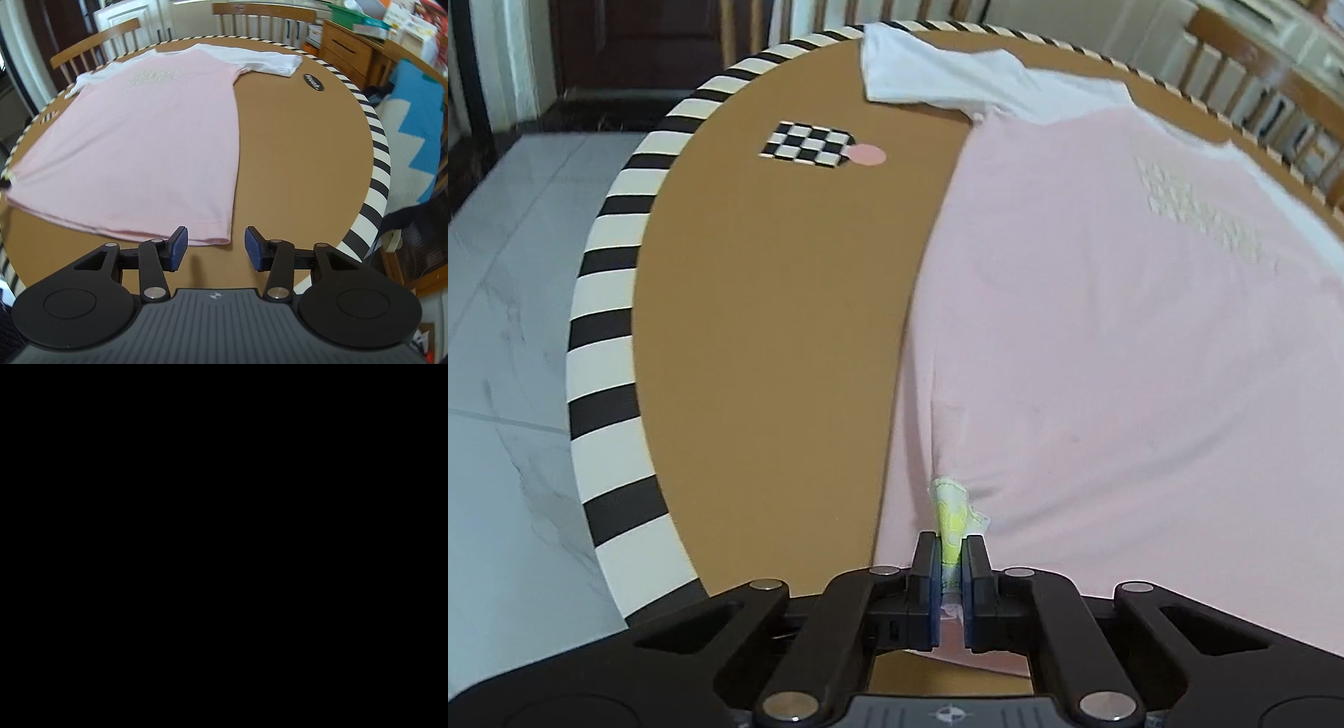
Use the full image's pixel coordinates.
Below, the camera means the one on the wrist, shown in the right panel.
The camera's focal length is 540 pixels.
Guess how far the pink T-shirt located at x=1127, y=350 is from the lens. Roughly is fine.
280 mm
Report the depth value at the spot at pixel x=659, y=410. Roughly is fine.
206 mm
I'm wondering how far the round brown table located at x=771, y=350 is from the spot at pixel x=521, y=437. Roughly is fine.
977 mm
Give me the range from the camera to the round brown table located at x=771, y=350. Roughly is fine.
236 mm
Can you tell how far the spot at pixel x=611, y=317 is from the camera? Roughly is fine.
226 mm
